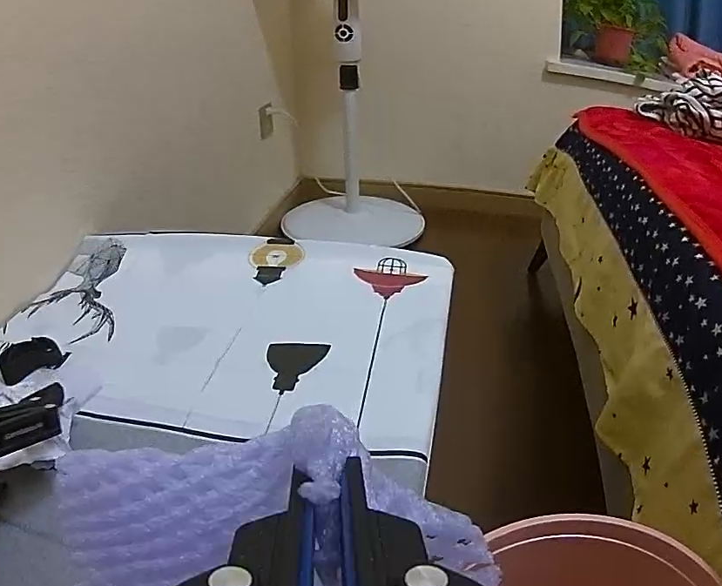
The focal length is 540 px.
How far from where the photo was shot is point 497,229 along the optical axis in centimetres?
157.6

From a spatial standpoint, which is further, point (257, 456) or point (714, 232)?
point (714, 232)

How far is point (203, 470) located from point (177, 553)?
0.083 ft

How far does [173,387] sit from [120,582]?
336mm

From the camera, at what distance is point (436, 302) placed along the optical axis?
1.754 ft

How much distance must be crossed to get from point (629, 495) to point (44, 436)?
53.3 cm

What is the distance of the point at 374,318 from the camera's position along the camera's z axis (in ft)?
1.68

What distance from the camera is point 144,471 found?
131mm

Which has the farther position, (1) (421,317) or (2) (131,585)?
(1) (421,317)

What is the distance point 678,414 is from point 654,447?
5.6 cm

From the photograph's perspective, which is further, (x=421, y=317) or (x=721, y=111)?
(x=721, y=111)

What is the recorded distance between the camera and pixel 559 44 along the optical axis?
1356 millimetres

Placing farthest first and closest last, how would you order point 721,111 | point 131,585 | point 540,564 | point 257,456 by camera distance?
point 721,111
point 540,564
point 257,456
point 131,585

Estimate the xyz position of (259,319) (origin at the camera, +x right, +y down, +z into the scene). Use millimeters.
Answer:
(-99, 26, 515)

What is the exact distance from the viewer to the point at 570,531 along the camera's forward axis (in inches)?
12.37

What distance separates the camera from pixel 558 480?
0.79 m

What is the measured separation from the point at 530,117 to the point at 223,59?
90.2cm

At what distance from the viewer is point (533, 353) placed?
107.4 centimetres

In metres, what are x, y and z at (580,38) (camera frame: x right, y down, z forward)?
(0.745, -0.871, 1.558)

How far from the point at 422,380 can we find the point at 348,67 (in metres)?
1.07

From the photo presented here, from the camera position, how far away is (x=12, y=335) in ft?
1.61

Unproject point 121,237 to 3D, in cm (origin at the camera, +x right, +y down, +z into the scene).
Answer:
(-31.9, -8.1, 66.7)

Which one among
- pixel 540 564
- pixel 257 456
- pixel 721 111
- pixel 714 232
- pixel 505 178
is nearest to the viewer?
pixel 257 456
